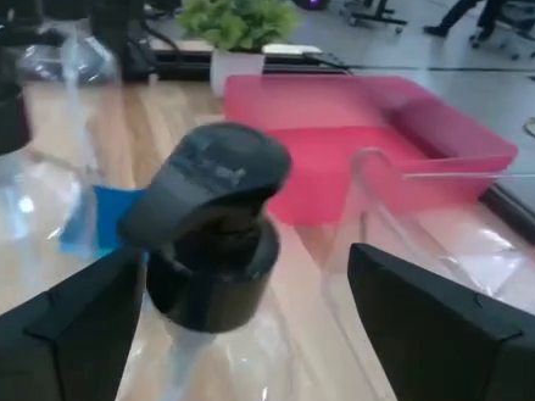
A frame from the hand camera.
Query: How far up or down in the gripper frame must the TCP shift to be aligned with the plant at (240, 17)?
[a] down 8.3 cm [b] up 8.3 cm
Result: b
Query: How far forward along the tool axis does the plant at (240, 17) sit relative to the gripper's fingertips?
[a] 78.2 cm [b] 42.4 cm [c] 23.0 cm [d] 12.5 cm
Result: b
